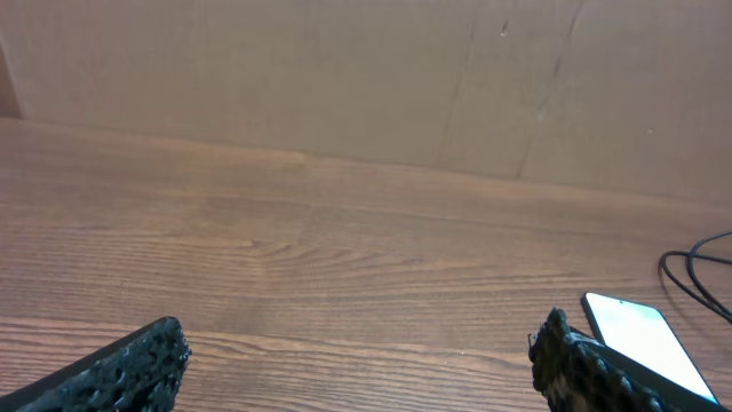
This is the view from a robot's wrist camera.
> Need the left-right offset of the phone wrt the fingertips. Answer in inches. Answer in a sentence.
It comes to 9.9 inches right.
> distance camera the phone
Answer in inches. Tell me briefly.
About 13.8 inches.
